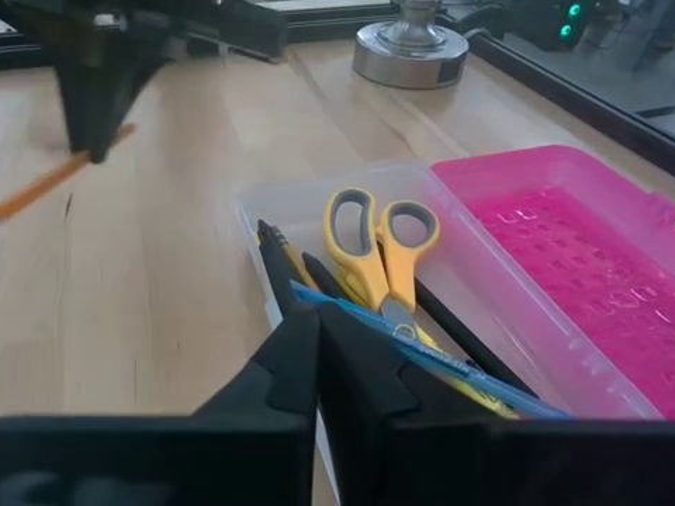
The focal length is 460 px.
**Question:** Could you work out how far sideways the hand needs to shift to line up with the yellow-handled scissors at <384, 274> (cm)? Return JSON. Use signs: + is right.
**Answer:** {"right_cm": 5}

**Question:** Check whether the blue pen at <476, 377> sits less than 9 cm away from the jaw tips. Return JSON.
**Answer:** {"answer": false}

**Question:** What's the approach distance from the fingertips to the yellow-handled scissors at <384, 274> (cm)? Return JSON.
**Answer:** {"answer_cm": 14}

